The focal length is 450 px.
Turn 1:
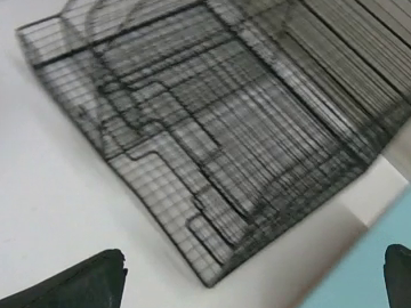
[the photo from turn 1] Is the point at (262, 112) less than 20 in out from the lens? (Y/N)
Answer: N
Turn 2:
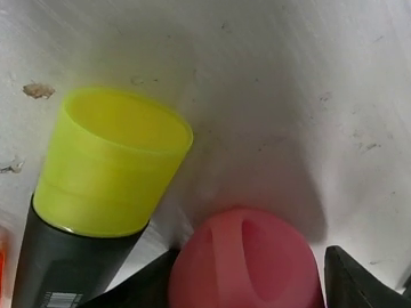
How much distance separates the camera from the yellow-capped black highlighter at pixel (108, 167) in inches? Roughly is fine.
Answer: 4 in
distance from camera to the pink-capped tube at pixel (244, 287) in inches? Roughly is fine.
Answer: 4 in
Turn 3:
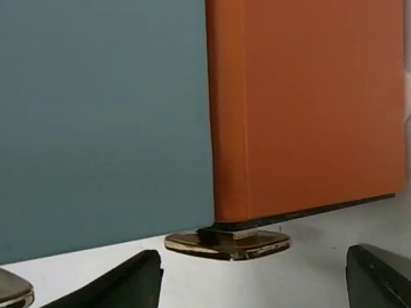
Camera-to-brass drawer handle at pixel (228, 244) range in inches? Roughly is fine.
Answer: 4 in
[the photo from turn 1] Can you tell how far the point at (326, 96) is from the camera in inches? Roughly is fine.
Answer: 28 in
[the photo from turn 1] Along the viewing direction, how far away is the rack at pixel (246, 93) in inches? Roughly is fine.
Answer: 27 in
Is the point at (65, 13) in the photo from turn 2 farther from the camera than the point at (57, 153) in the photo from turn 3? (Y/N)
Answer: Y
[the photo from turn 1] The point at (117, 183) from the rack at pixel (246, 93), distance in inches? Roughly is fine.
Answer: 9 in
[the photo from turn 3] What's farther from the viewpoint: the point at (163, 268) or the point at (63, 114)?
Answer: The point at (163, 268)
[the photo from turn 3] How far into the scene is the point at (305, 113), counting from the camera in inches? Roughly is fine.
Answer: 4 in
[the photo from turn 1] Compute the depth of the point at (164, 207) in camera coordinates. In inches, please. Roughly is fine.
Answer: 23 in
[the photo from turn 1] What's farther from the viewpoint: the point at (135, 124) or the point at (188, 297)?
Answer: The point at (135, 124)
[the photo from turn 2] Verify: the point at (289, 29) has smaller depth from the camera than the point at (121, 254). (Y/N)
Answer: Y
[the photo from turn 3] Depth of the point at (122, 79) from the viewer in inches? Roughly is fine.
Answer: 3 in
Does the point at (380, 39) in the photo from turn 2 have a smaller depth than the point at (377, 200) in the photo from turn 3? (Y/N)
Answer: Y
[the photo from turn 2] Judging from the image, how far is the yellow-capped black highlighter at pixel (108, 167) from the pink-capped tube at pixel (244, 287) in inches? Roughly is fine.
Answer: 2 in
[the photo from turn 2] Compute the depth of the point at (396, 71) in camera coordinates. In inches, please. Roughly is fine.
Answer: 4 in
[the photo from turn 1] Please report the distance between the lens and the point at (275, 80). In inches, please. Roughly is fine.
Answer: 28 in
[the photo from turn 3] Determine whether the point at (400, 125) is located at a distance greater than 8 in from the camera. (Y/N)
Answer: N
